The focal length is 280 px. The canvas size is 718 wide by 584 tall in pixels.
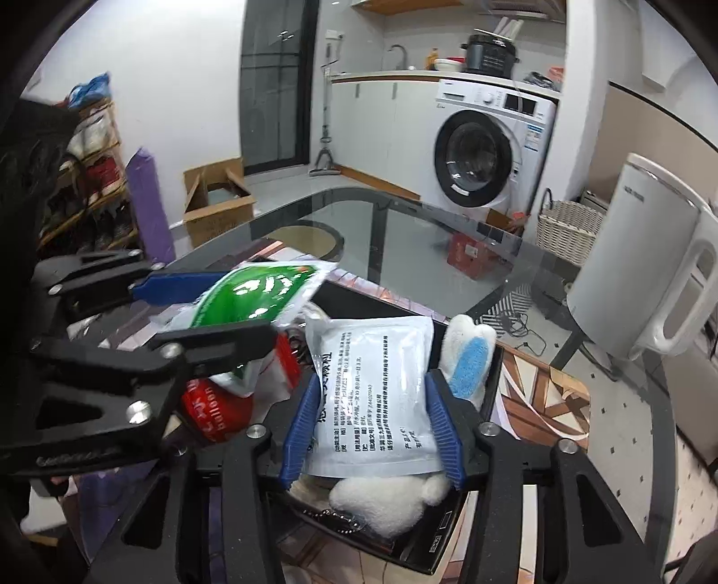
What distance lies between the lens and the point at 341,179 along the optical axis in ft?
6.653

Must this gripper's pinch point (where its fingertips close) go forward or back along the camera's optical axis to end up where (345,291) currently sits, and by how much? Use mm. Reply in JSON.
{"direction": "forward", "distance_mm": 36}

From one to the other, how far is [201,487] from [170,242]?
1.310 metres

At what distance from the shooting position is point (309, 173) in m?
2.083

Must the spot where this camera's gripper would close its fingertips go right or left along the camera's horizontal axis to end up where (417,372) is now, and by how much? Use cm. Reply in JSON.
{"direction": "right", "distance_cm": 1.9}

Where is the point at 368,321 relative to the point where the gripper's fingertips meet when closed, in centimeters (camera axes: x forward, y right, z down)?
(1.3, -0.3, -3.1)

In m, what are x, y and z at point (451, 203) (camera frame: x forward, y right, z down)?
(1.326, 0.413, -0.562)

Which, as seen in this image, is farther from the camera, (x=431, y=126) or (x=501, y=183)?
(x=431, y=126)

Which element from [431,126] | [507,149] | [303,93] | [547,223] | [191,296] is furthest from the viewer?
[303,93]

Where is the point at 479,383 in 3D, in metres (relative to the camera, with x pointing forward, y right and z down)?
(0.109, 0.046, 0.031)

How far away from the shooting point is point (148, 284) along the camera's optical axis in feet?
0.337

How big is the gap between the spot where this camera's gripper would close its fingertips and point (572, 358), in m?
0.246

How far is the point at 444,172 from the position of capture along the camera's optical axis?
122.2cm

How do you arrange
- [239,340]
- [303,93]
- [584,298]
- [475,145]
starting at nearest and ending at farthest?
[239,340]
[584,298]
[475,145]
[303,93]

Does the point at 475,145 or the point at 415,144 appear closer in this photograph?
the point at 475,145

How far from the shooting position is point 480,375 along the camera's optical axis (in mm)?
108

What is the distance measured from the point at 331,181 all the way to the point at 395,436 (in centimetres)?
218.8

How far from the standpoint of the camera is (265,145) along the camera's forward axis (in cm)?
179.8

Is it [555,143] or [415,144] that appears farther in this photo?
[415,144]

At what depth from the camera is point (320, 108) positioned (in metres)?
1.797

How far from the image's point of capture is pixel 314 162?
209.5 cm

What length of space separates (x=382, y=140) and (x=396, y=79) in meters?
0.464

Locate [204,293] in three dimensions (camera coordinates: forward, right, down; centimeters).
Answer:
(12.0, -8.4, -0.9)

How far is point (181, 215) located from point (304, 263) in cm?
149.6

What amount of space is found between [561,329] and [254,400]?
12.62 inches

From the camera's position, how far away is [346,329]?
0.456 ft

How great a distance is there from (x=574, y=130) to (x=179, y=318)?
131.0 centimetres
